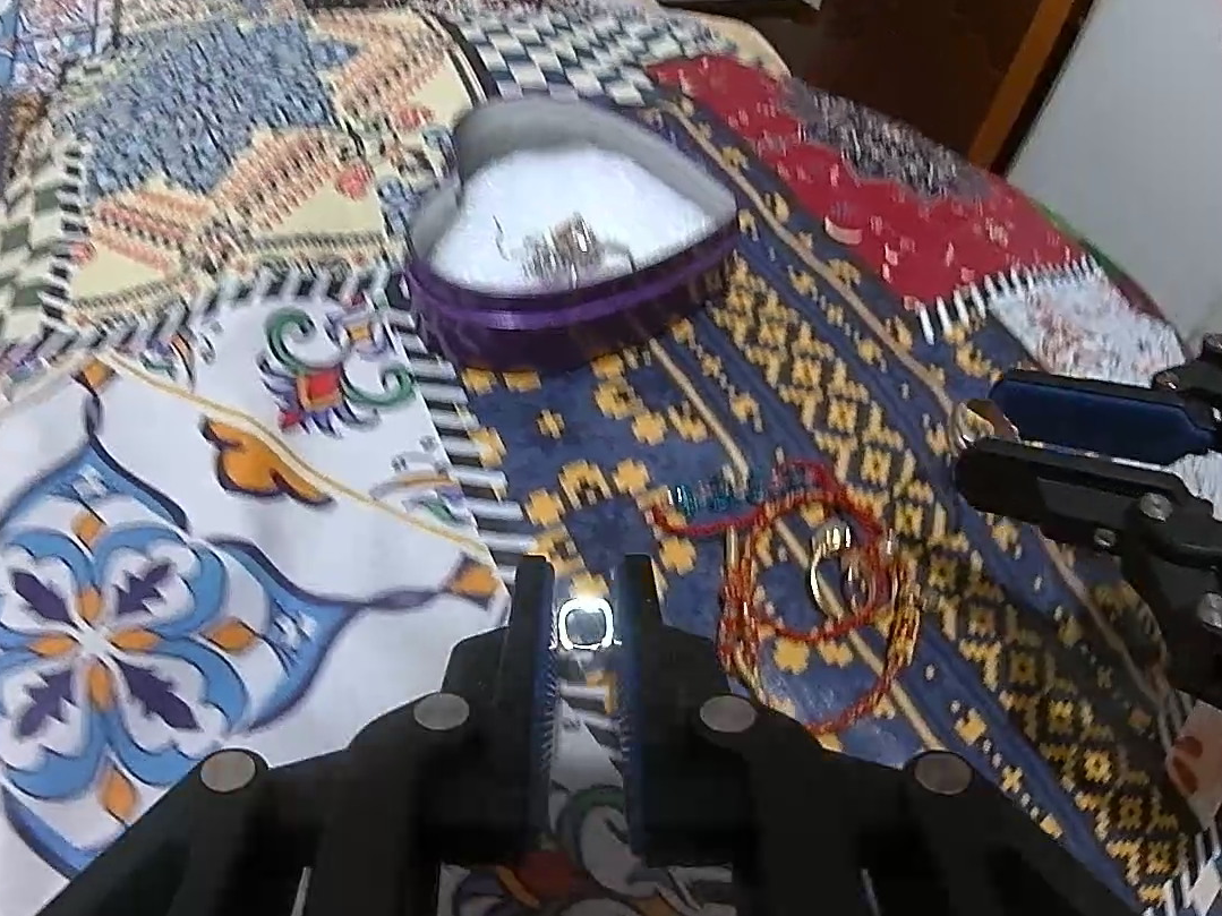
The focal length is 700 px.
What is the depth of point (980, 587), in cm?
16.3
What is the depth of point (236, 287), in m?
0.190
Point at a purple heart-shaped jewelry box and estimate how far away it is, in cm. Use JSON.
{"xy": [545, 325], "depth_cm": 18.4}
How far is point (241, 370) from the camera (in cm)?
17.6
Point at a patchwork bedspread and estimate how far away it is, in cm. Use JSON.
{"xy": [136, 478], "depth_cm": 14.3}
